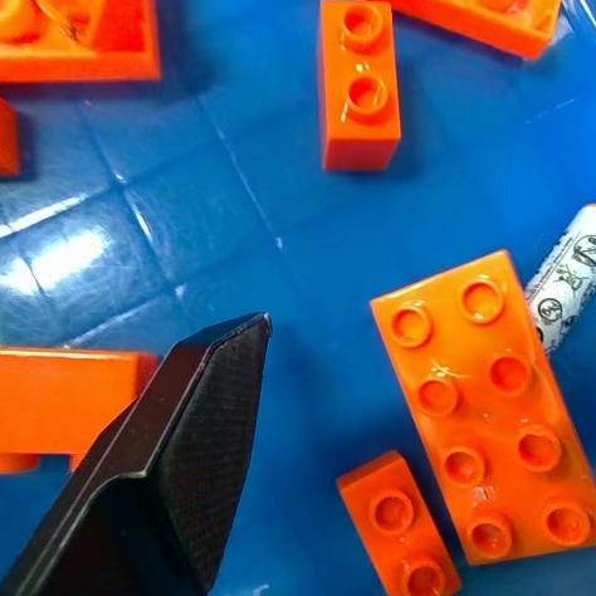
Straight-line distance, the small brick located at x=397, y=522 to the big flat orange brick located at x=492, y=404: 3.2 centimetres.
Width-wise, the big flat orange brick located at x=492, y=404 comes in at 2.9 centimetres.
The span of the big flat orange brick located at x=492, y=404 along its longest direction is 6.0 centimetres.
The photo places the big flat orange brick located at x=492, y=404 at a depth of 10.0 centimetres.
